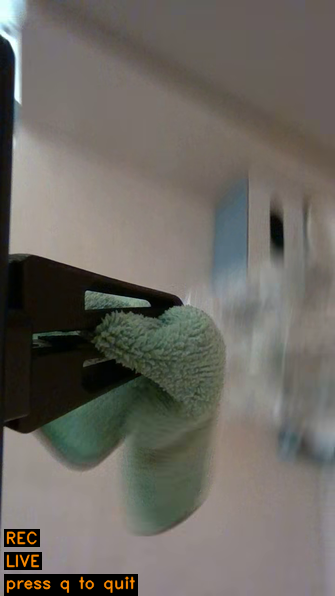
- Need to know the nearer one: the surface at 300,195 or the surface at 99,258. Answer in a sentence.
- Pretty sure it's the surface at 99,258.
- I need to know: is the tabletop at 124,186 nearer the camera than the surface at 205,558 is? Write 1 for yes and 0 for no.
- 0
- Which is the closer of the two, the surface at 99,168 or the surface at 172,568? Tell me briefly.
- the surface at 172,568
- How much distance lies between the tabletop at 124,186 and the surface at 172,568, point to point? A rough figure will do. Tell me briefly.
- Roughly 19 inches.
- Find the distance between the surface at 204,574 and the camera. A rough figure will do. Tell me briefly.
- Around 13 inches.
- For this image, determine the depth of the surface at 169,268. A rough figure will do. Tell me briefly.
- 17 inches from the camera.
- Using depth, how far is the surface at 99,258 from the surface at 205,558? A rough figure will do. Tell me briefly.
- ~15 inches
